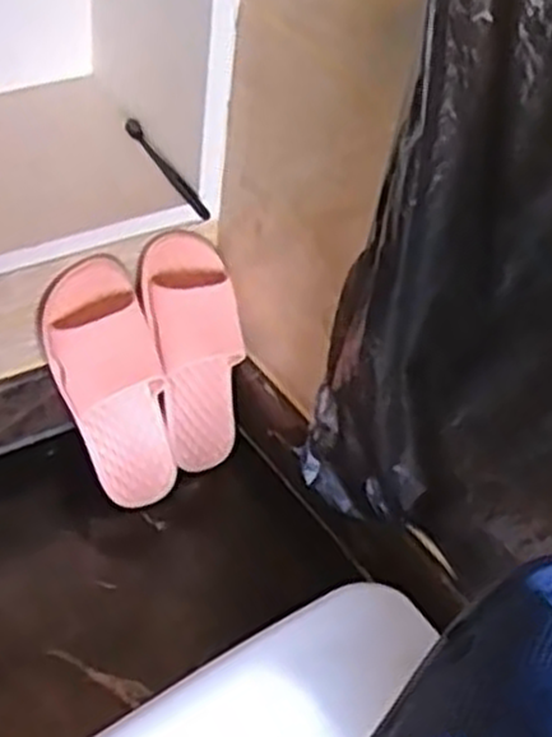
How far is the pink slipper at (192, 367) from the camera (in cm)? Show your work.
Edges: (170, 230), (219, 464)
True size parallel to the image plane ≈ 25.3 cm
Apparent size = √((219 − 170)² + (464 − 230)²) = 239 px
Focal length ≈ 930 px
Depth = focal length × true size / apparent size = 930 × 25.3 / 239 = 98.4 cm
